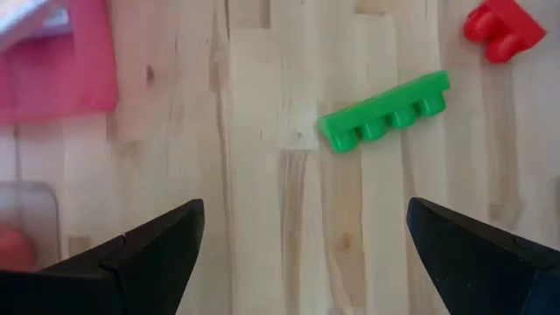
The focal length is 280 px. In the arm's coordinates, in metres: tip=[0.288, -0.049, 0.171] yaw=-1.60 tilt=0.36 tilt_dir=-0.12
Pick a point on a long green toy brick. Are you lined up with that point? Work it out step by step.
Long green toy brick: pixel (415, 100)
Going straight down, the gripper lands at: (286, 181)
Error right in the image: about 0.121 m
Error up in the image: about 0.078 m
Image right, in the arm's axes = (cos(yaw), sin(yaw)) = (cos(-1.60), sin(-1.60)) = (-0.029, -1.000)
Image up, in the arm's axes = (-sin(yaw), cos(yaw)) = (1.000, -0.029)
Move = error right * image right + error up * image up = 0.121 * (-0.029, -1.000) + 0.078 * (1.000, -0.029) = (0.074, -0.123) m
Target = tip + move = (0.288, -0.049) + (0.074, -0.123) = (0.362, -0.172) m
Distance to move = sqrt(0.074^2 + (-0.123)^2) = 0.144 m
Lined up (within 0.02 m)? 0.144 >= 0.02, so no
